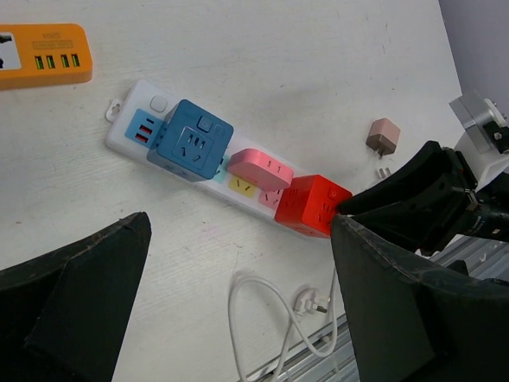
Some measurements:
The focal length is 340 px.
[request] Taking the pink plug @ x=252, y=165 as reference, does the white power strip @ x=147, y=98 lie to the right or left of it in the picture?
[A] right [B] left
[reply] B
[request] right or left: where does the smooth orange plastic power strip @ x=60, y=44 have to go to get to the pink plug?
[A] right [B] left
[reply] A
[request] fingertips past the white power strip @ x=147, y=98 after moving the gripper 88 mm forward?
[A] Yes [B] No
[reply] B
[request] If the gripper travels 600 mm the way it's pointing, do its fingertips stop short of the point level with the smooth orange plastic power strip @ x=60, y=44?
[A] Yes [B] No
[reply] B
